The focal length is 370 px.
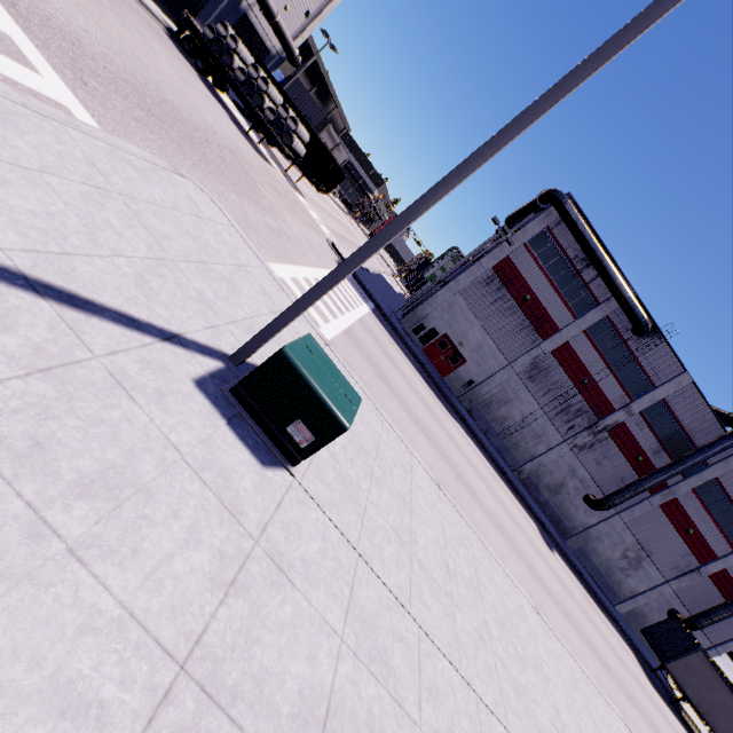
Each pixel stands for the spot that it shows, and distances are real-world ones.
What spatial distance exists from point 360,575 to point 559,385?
28.8m

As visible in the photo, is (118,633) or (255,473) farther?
(255,473)

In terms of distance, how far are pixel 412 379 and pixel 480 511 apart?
294 inches

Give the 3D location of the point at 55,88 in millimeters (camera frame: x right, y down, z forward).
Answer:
(-5561, -4967, 6555)

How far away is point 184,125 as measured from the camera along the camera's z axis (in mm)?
12391

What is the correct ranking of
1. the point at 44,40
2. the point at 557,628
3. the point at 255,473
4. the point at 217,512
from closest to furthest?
1. the point at 217,512
2. the point at 255,473
3. the point at 44,40
4. the point at 557,628

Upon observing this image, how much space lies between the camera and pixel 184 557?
3029 mm

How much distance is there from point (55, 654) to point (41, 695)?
18cm

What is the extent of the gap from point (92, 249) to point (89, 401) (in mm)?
2258

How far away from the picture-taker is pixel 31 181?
13.8ft

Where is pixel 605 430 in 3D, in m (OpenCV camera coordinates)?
(19.09, 5.08, 29.30)

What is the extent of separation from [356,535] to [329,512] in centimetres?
61

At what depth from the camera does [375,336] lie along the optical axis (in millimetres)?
17844

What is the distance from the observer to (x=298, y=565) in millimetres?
4031

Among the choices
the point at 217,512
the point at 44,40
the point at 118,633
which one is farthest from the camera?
the point at 44,40

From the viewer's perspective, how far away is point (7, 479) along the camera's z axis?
2.36m

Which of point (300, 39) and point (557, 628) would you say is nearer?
point (557, 628)

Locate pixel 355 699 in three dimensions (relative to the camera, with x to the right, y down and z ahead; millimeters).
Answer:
(-106, 3246, 3576)

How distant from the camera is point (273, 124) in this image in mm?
22859

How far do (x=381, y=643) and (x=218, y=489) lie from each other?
108 inches

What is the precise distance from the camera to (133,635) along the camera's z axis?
7.94 ft

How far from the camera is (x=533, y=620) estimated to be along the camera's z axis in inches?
392

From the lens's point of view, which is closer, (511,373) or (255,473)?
(255,473)
